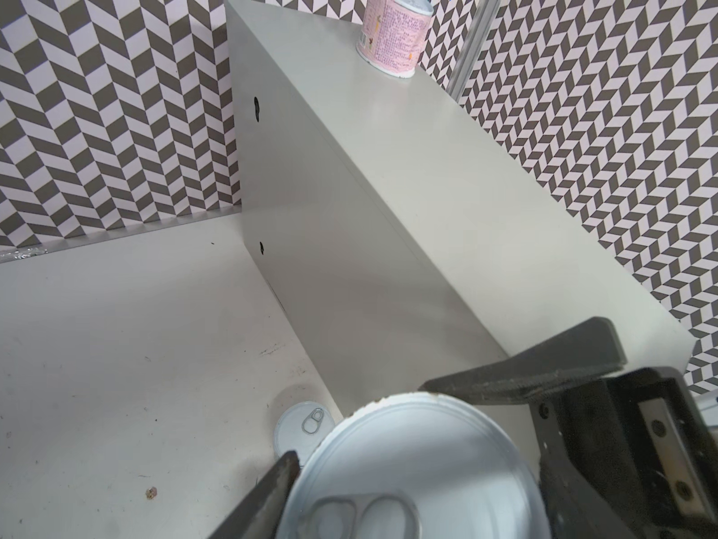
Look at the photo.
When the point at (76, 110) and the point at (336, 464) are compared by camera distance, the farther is the point at (76, 110).
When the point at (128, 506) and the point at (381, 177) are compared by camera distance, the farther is the point at (128, 506).
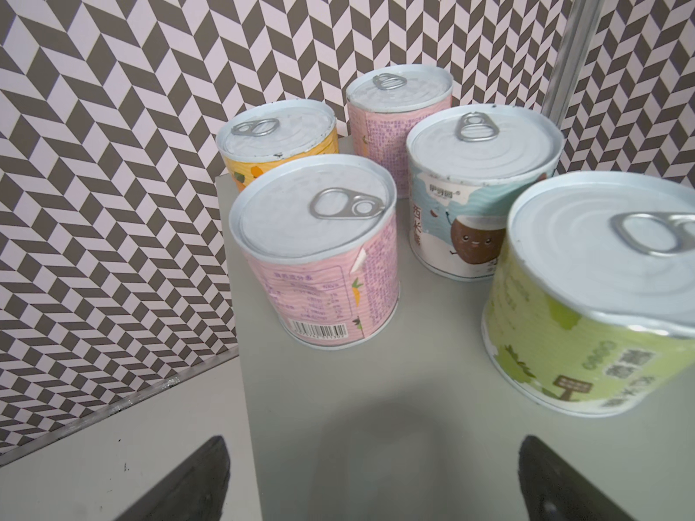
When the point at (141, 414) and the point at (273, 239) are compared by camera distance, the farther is the point at (141, 414).
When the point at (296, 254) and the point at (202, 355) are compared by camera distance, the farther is the point at (202, 355).
